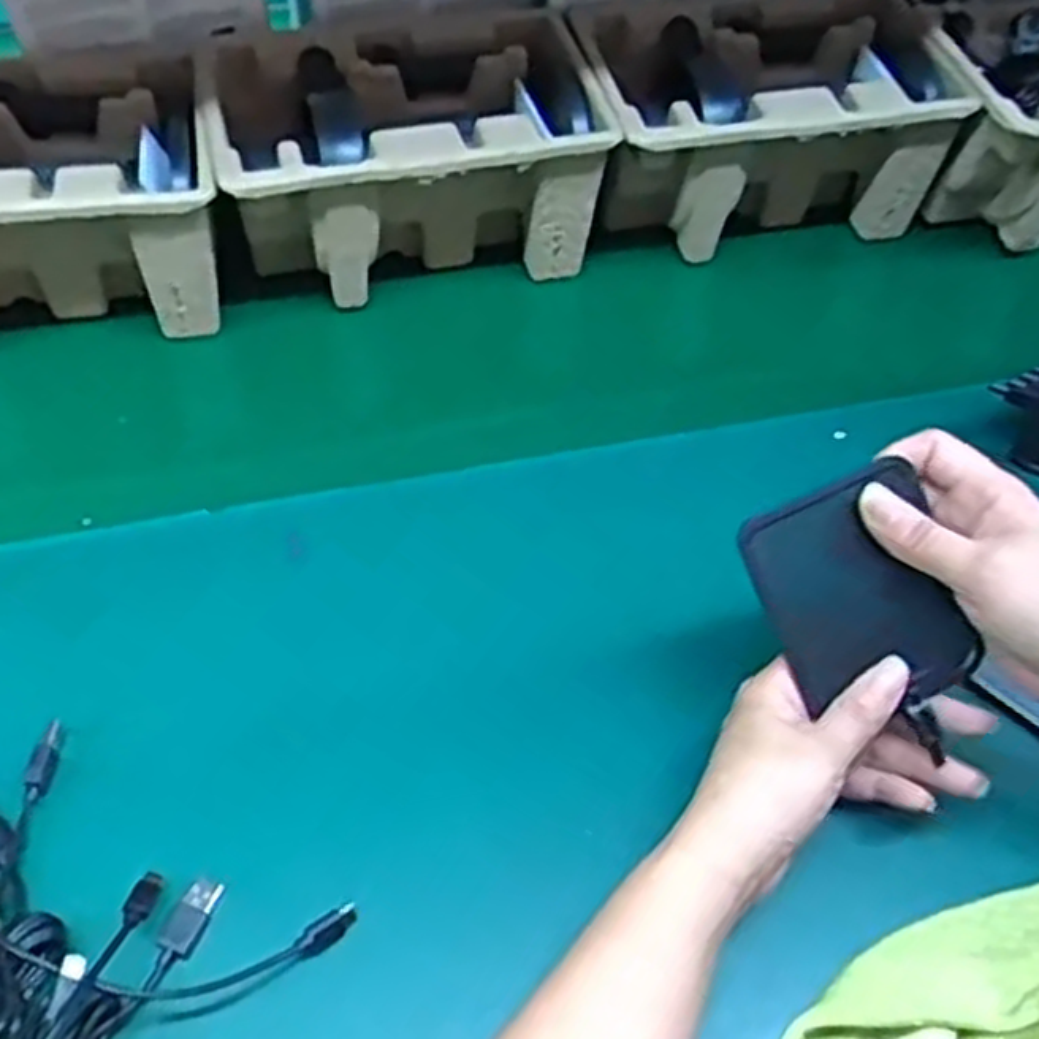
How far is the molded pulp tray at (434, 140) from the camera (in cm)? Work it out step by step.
Opposite edges: (207, 134), (619, 134)
True size ≈ 25.2 cm
Size in pixels = 619 - 207 = 412 px
Focal length ≈ 1080 px
Distance from the camera = focal length × true size / size in pixels = 1080 × 25.2 / 412 = 66.1 cm
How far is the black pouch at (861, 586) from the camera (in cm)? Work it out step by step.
Opposite edges: (823, 487), (918, 703)
True size ≈ 9.7 cm
Size in pixels = √((918 - 823)² + (703 - 487)²) = 236 px
Distance from the camera = focal length × true size / size in pixels = 1080 × 9.7 / 236 = 44.4 cm
